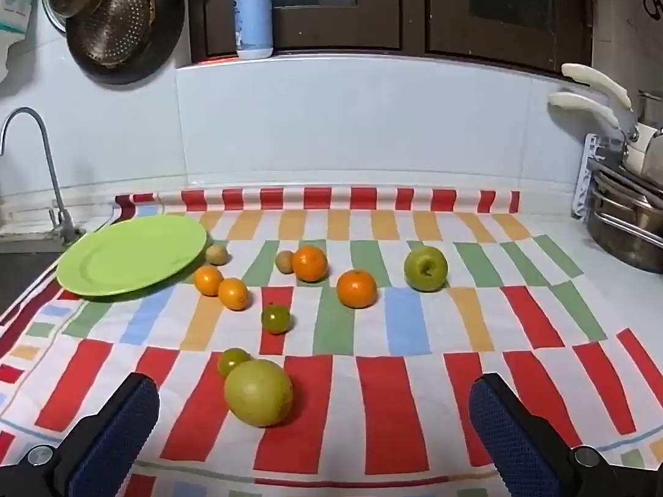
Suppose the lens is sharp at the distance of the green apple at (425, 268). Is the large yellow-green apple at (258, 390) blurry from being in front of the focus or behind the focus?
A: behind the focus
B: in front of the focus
B
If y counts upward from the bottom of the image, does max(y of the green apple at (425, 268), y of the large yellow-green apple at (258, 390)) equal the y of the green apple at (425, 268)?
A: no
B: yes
B
